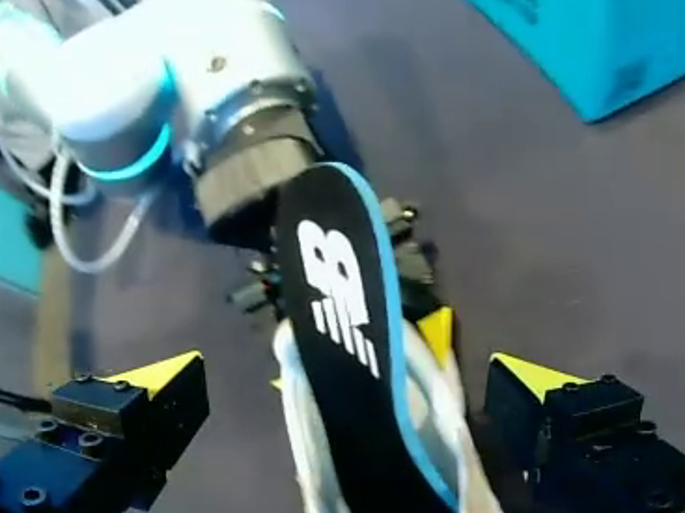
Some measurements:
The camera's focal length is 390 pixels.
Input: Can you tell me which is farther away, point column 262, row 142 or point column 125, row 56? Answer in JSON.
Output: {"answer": "point column 125, row 56"}
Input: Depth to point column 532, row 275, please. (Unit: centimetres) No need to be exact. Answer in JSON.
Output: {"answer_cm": 25}
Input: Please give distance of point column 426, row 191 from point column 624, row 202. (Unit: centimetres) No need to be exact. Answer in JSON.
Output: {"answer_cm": 16}
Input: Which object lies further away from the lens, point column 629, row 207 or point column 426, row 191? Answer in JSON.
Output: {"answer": "point column 426, row 191"}
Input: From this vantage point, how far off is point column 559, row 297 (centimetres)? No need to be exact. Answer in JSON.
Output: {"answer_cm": 24}
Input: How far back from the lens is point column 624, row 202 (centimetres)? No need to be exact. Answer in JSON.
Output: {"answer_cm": 24}
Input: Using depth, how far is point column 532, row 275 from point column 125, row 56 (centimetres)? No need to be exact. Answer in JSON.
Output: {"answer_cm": 34}
